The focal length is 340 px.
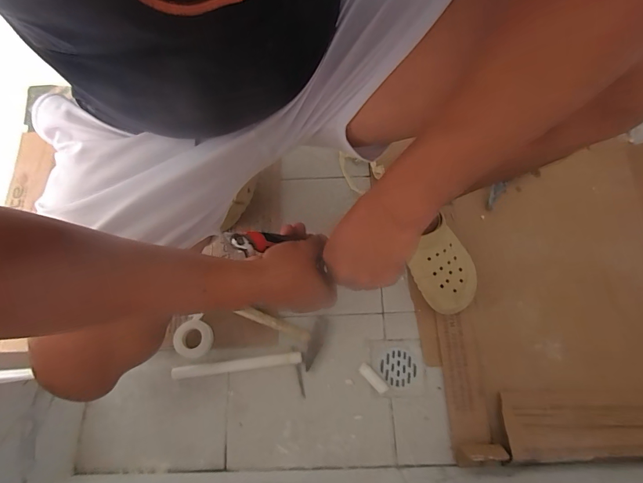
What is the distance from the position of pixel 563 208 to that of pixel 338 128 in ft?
2.094

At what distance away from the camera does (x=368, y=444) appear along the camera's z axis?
588 mm

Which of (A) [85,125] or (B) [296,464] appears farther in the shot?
(B) [296,464]

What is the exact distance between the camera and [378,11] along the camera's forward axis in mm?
330

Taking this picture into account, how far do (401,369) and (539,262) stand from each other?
37.0 cm

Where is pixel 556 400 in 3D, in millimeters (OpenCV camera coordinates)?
(412, 278, 588)

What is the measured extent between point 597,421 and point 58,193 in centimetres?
87.4

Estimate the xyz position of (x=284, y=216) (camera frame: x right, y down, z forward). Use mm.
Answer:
(-80, -55, 728)

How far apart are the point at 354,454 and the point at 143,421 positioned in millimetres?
379

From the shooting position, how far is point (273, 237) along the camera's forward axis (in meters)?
0.380

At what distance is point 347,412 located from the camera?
60.1cm

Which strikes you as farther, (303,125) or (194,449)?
(194,449)

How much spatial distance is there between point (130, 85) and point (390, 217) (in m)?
0.265

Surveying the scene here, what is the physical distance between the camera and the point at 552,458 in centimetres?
55.3

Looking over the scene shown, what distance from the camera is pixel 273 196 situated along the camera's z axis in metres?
0.740

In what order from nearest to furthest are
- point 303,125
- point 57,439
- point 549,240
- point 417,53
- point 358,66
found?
point 417,53 → point 358,66 → point 303,125 → point 57,439 → point 549,240

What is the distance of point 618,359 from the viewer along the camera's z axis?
2.031 feet

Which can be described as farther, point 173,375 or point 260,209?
point 260,209

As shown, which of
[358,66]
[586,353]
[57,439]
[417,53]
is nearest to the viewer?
[417,53]

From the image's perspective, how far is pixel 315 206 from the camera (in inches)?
29.18

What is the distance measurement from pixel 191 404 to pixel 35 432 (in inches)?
8.67

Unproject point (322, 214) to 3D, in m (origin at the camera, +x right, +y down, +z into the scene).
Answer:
(0.002, -0.059, 0.737)

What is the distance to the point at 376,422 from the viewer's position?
60.0 centimetres
